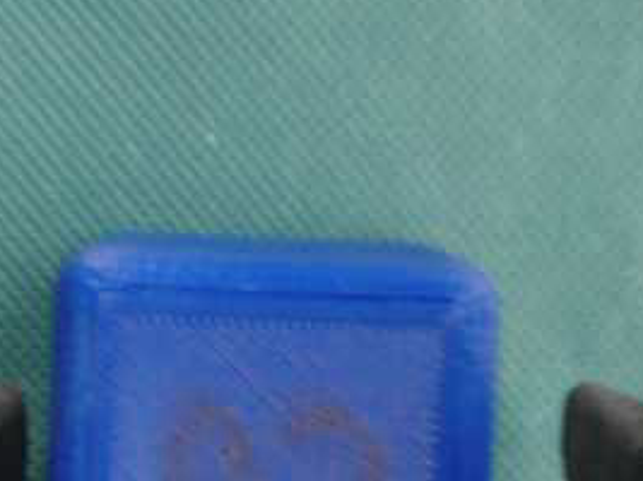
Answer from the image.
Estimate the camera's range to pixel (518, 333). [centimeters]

17.1 centimeters

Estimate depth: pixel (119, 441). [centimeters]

13.1 centimeters

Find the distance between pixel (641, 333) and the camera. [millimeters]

172 millimeters

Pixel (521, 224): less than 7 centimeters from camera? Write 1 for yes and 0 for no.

0

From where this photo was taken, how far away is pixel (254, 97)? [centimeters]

16.9 centimeters

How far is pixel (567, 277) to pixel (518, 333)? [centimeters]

0.8 centimeters

